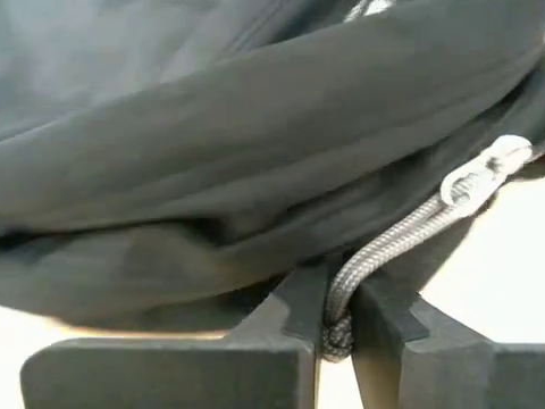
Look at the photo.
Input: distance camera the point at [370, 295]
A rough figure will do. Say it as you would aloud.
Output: seven centimetres
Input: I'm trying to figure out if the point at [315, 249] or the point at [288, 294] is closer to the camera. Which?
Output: the point at [288, 294]
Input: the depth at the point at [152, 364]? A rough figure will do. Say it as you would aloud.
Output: four centimetres
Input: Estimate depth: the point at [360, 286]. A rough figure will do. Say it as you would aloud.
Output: eight centimetres
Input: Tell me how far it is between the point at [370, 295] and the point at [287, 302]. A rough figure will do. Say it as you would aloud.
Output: two centimetres
